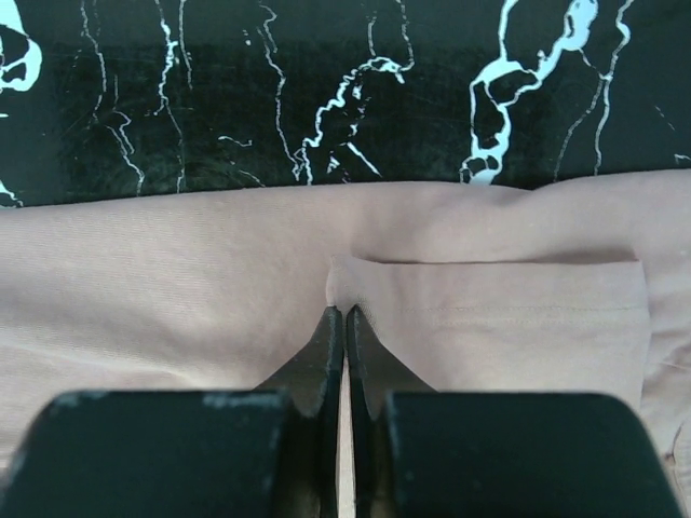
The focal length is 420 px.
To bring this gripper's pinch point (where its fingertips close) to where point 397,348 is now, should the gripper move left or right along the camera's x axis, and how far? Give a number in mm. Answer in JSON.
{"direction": "right", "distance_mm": 21}

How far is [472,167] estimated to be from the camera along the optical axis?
0.17 meters

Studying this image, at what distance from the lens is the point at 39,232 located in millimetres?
172

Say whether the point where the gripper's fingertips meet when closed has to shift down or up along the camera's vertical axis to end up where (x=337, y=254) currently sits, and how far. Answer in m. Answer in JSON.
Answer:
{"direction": "up", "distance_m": 0.023}

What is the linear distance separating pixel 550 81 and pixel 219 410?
0.18 meters

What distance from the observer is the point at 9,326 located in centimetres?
17.1

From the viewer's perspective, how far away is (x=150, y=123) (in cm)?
16.9

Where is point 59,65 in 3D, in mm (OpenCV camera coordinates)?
(-113, -77, 163)

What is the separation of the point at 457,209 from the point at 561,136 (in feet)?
0.17

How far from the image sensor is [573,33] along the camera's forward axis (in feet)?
0.53

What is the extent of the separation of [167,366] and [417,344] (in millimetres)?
105

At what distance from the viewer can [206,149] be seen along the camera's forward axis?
172mm

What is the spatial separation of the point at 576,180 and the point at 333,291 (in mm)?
111

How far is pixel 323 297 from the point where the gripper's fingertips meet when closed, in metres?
0.03

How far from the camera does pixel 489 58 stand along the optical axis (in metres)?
0.16

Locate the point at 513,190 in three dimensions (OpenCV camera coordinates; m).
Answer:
(0.068, -0.030, 0.175)

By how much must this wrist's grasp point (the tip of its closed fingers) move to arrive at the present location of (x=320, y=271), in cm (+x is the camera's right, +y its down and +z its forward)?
(-1.1, -1.6, 2.9)

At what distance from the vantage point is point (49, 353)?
17.5 centimetres

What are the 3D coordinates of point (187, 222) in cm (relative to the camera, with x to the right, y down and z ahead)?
(-6.7, -1.7, 17.3)

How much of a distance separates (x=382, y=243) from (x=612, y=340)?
0.11 meters

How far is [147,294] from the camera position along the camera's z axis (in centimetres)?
17.5
